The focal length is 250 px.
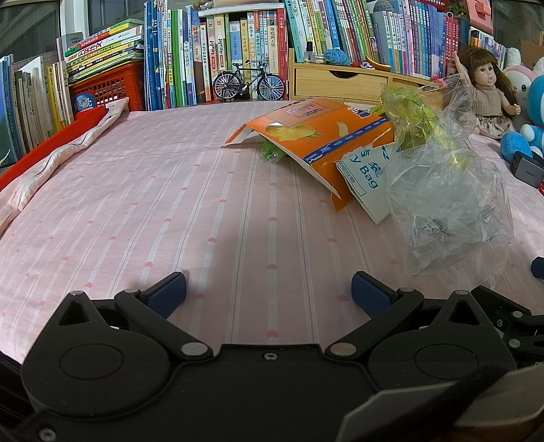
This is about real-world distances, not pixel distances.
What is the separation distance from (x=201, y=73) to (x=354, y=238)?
1.888ft

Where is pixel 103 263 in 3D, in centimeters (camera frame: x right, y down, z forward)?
(-13.1, 3.9, 16.6)

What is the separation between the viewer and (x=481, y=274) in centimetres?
14.6

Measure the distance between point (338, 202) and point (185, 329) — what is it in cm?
15.8

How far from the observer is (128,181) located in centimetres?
26.6

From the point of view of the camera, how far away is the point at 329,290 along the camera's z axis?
0.15 m

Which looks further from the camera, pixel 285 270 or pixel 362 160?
pixel 362 160

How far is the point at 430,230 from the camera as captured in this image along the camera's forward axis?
0.12 m

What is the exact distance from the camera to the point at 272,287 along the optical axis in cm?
15.5

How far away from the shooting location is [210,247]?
0.598 ft

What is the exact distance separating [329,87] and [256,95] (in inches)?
7.09

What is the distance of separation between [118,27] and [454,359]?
76.7 cm

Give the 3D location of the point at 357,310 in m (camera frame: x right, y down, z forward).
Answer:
(0.052, 0.058, 0.139)

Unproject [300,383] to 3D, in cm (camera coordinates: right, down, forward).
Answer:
(0.7, 3.8, 4.8)

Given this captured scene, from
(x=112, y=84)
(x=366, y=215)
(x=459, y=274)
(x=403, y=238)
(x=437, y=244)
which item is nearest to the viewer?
(x=437, y=244)

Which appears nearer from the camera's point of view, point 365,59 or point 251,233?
point 251,233

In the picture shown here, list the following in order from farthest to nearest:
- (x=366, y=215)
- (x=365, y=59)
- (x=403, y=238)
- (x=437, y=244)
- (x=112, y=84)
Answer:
(x=365, y=59) > (x=112, y=84) > (x=366, y=215) > (x=403, y=238) > (x=437, y=244)

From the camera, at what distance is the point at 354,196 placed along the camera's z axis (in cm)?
22.6

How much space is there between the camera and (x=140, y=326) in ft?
0.23

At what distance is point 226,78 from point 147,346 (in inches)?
24.86

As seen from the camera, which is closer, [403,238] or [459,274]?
[459,274]

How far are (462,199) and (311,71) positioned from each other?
1.758 ft

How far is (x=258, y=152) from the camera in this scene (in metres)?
0.30
